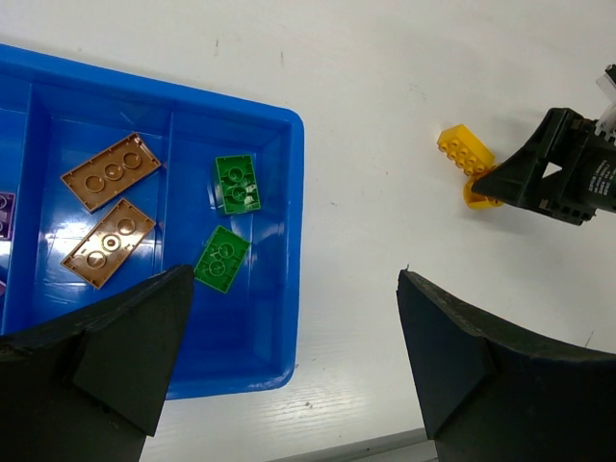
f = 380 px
Hit the blue tray at <64, 110> from its left side, as seen in the image: would it move toward the picture's middle?
A: no B: yes
B
Which side edge of the image, left or right, would the small purple lego at <7, 199> reach first if pushed sideways along the shortest route out?
A: right B: left
B
As the camera sees it, on which side, right or left, is the small purple lego at <7, 199> free to be touched without a sideways swipe also catching the yellow lego at <458, 143>?
A: left B: right
A
